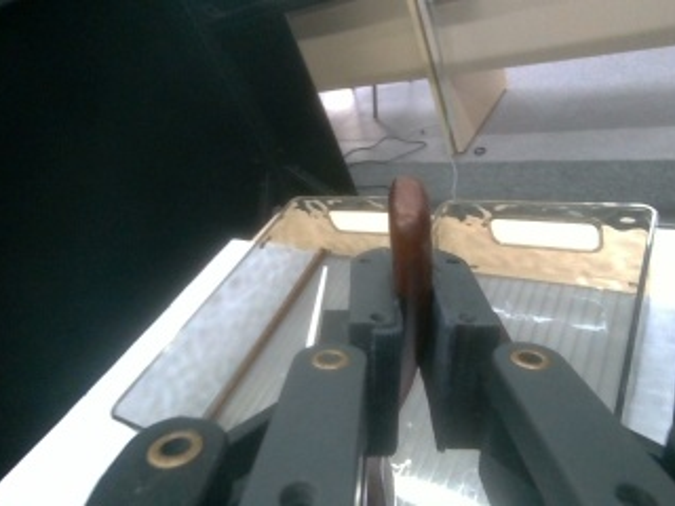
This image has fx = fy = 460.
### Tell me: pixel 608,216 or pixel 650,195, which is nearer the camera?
pixel 608,216

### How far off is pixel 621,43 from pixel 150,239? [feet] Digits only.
4.8

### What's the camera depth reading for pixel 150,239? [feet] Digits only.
4.2

